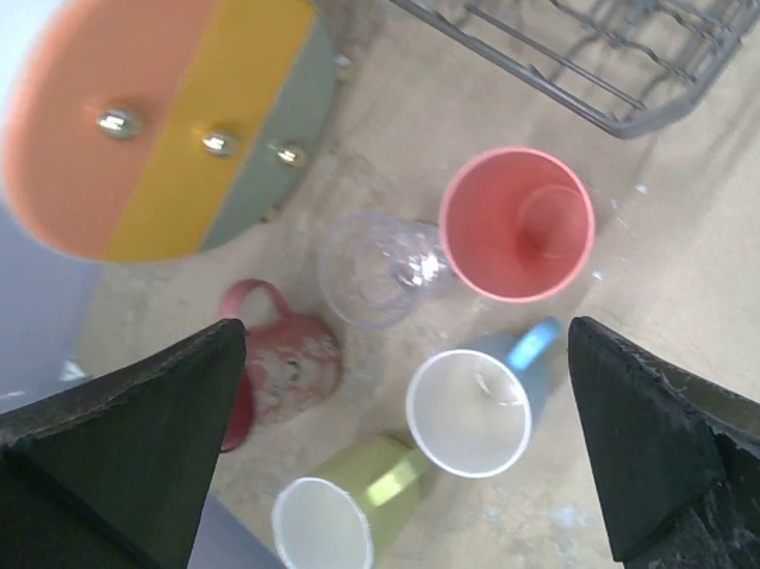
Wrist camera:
[request] Determine whether the dish rack at pixel [616, 3] is positioned to the right of the gripper in the frame.
[reply] Yes.
[request] How far away is the pale green mug at pixel [339, 516] from the hand's fingertips?
[reply] 30.5 cm.
[request] how much further forward from fingertips to the dish rack at pixel [616, 3]
[reply] 30.7 cm.
[request] how far forward along the approach axis is the plain salmon-pink tumbler at pixel [517, 209] relative to the finger tips
[reply] 21.5 cm.
[request] What advance is still needed to bring the fingertips level with the pink mug at pixel [293, 362]?
[reply] 14.1 cm.
